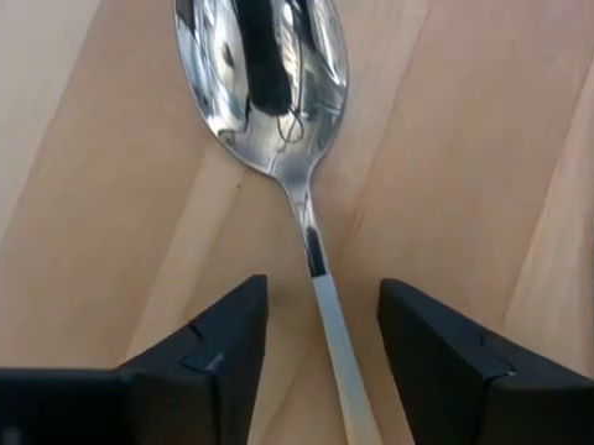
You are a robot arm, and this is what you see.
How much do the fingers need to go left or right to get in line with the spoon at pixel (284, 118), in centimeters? Left by 1.1 centimeters.
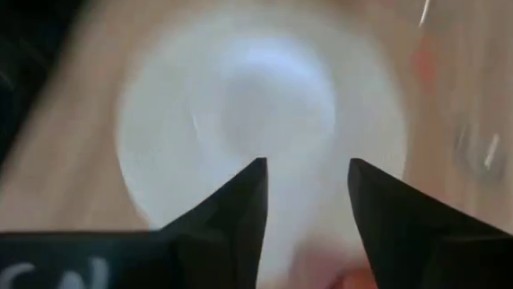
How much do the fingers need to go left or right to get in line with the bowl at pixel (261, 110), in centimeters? Left by 3.3 centimeters.
